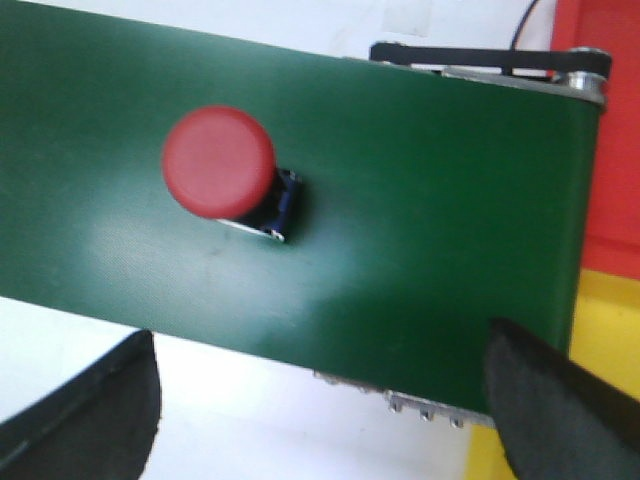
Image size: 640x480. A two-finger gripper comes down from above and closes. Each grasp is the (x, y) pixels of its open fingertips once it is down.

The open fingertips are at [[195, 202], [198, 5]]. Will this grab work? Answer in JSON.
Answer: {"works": false, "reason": "finger_hits_object"}

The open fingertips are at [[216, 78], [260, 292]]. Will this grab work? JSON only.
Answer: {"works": true}

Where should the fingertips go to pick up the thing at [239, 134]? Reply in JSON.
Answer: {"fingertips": [[178, 238], [296, 129]]}

